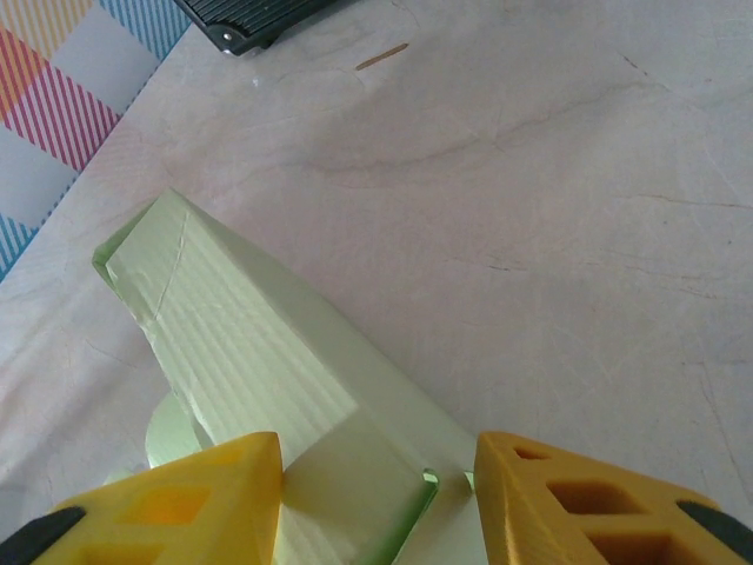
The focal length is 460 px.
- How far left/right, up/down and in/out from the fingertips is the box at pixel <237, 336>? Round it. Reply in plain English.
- Travel 4 centimetres left, 1 centimetre up and 4 centimetres forward.
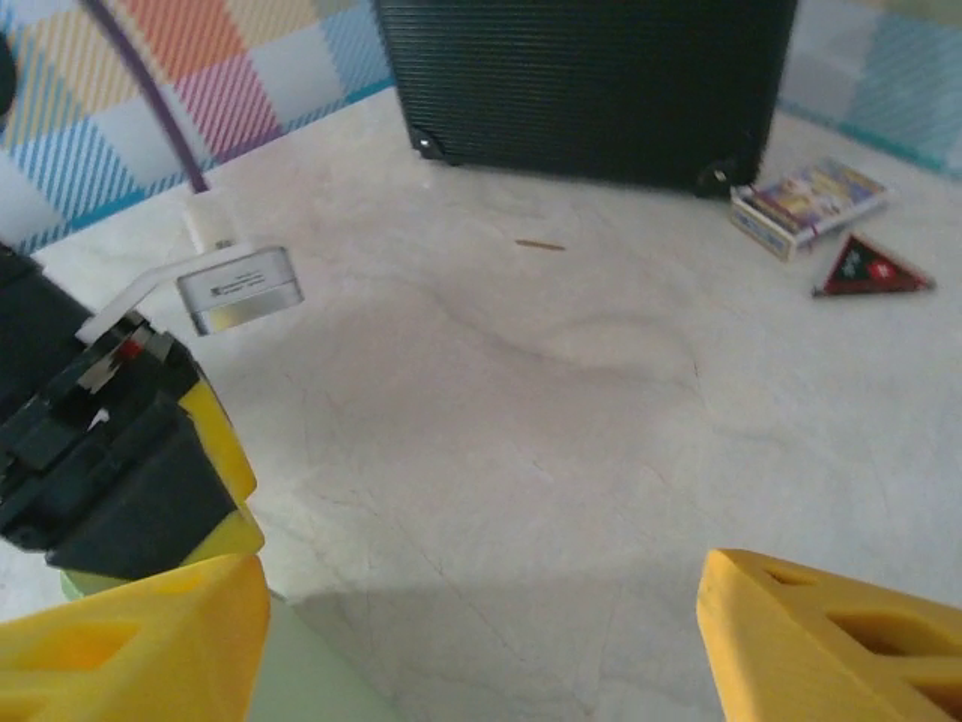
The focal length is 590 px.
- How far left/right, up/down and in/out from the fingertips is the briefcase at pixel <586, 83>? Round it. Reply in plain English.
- Travel 8 centimetres right, 7 centimetres up and 39 centimetres forward.
